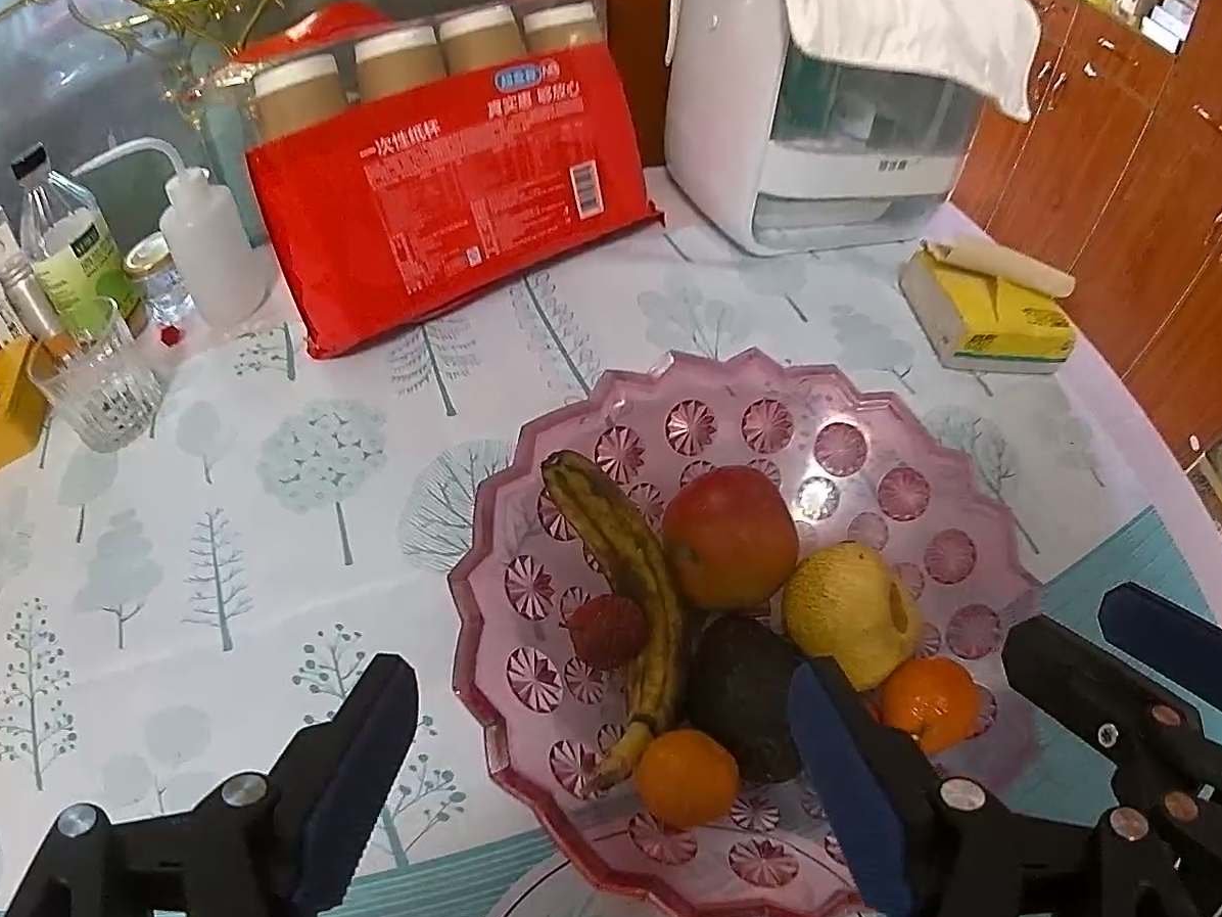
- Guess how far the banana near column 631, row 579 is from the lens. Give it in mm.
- Roughly 279mm.
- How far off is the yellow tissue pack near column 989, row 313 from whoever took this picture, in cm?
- 39cm or so.
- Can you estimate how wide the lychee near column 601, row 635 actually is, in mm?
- Approximately 33mm.
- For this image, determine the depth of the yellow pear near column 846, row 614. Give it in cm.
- Somewhere near 25cm.
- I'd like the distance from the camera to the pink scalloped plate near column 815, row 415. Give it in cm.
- The depth is 33cm.
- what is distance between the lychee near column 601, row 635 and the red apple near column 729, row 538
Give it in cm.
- Just about 7cm.
